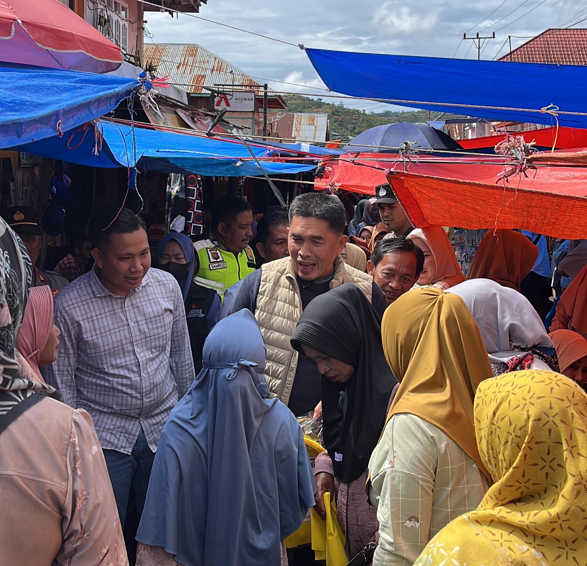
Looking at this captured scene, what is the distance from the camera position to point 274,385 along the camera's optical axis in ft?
9.63

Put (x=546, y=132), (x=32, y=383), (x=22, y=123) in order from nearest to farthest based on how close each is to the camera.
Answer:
(x=32, y=383)
(x=22, y=123)
(x=546, y=132)

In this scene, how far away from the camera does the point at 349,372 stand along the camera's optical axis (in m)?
2.44

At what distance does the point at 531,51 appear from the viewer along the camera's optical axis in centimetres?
2614

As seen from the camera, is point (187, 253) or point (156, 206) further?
point (156, 206)

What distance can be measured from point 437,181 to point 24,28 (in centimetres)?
262

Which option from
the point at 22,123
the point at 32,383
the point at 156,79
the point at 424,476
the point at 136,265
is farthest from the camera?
the point at 156,79

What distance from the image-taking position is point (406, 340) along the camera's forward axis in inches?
76.5

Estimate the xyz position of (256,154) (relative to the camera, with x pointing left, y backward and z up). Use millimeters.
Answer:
(398, -6172, 1370)

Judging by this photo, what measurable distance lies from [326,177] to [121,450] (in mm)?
8575

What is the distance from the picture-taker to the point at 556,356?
289 cm

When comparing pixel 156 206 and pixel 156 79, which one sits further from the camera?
pixel 156 206

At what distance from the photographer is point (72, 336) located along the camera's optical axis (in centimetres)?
278

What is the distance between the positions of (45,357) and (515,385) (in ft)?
5.76

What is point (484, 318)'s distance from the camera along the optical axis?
259 centimetres

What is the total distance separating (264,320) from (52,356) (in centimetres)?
111

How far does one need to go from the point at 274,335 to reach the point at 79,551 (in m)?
1.83

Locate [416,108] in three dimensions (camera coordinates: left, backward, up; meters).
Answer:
(-0.93, -4.33, 1.31)

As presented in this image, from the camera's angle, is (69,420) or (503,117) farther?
(503,117)

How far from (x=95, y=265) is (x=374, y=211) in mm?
5838

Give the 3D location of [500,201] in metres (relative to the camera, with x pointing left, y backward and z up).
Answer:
(-1.18, -3.29, 0.46)

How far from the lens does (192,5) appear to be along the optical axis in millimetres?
13695

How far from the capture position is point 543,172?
4363 millimetres
